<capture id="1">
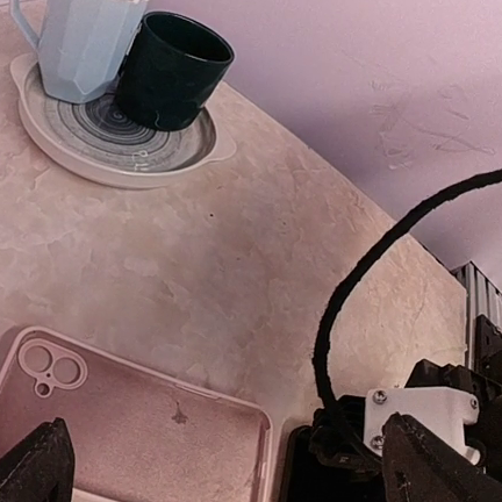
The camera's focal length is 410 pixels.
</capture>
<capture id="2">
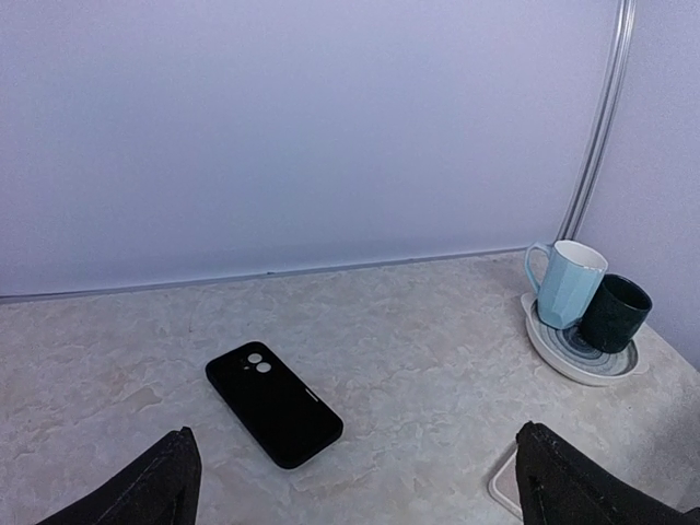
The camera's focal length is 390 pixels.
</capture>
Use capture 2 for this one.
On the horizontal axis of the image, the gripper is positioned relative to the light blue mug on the left.
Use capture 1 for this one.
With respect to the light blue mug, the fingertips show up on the right side of the frame.
